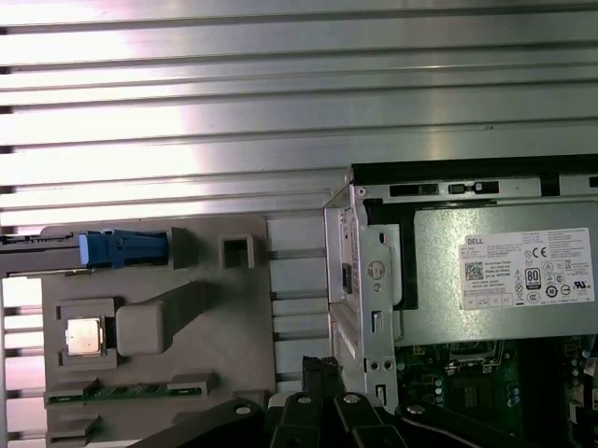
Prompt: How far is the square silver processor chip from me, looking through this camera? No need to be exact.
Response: The camera depth at the square silver processor chip is 337 millimetres.

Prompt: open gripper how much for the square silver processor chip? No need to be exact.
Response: The width across the square silver processor chip works out to 34 millimetres.

